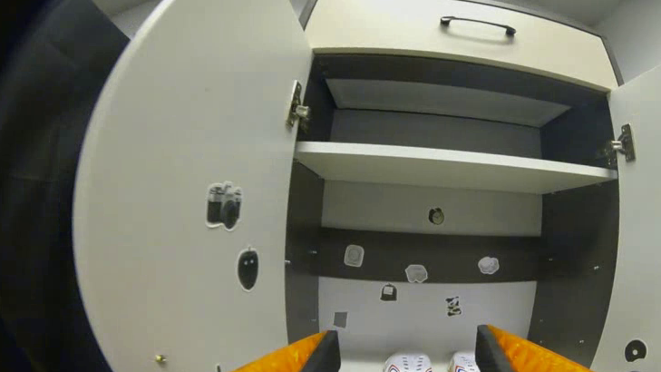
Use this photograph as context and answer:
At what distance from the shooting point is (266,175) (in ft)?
1.088

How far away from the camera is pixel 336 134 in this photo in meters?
0.622

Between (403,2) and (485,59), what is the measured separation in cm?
18.0

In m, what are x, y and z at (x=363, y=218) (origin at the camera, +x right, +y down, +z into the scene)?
(0.065, 0.075, 0.586)

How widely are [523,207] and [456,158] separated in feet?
1.057

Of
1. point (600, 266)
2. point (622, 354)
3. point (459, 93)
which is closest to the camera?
point (622, 354)

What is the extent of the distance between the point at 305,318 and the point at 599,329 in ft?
1.705

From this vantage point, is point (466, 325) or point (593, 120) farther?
point (466, 325)

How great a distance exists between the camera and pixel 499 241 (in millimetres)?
535

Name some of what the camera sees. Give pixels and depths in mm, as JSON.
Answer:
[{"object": "shoe cabinet", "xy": [453, 168], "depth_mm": 400}]

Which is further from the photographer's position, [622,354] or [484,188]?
[484,188]

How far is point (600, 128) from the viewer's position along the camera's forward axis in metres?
0.328

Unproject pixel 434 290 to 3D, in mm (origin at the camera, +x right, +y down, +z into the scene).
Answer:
(210, 253, 546)

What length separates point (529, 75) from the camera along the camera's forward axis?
0.339 meters

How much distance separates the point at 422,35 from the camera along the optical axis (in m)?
0.362

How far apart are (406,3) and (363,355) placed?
31.03 inches

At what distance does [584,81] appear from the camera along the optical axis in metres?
0.301

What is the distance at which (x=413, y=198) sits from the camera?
0.575m
